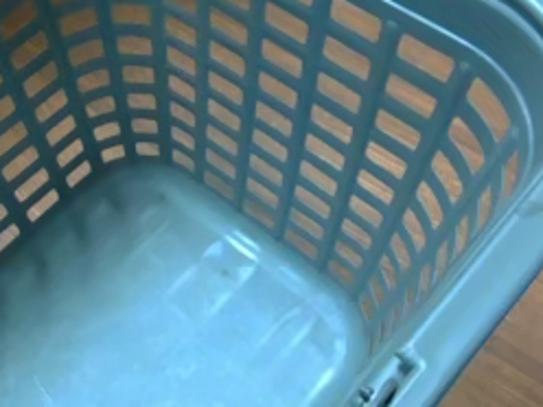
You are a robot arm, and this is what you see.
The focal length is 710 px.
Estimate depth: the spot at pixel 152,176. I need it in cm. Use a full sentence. The distance between the lens and the spot at pixel 152,176 is 50.9 centimetres.
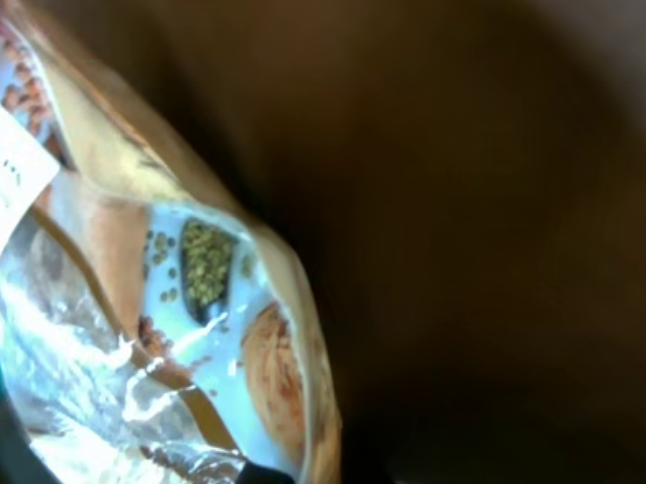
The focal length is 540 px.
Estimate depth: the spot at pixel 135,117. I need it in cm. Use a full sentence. The distance between the lens and the spot at pixel 135,117 is 8.4 centimetres.
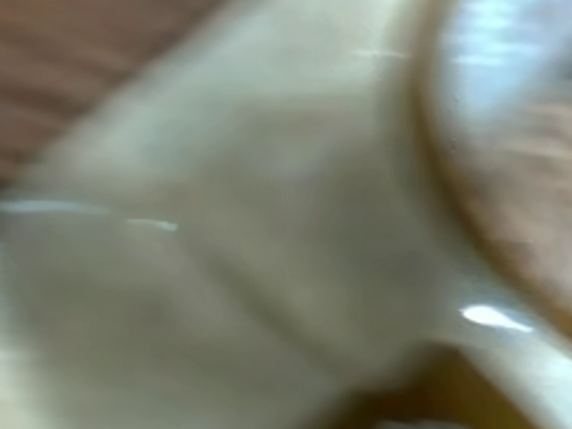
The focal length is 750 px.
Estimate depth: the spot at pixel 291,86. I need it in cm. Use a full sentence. The distance between the lens and the spot at pixel 291,86 is 9.6 centimetres.
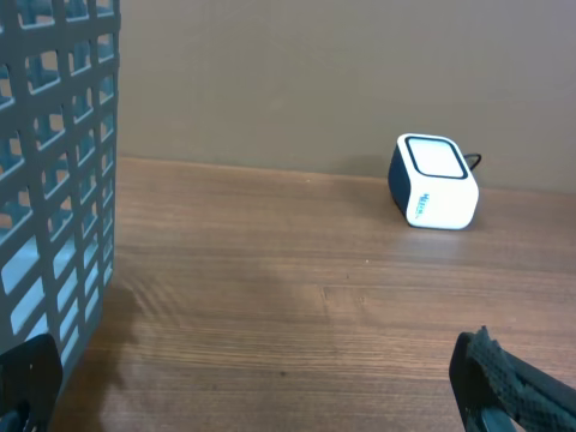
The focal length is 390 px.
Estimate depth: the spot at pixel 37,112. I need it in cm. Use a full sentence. The distance between the lens and the spot at pixel 37,112 is 14.5 centimetres.
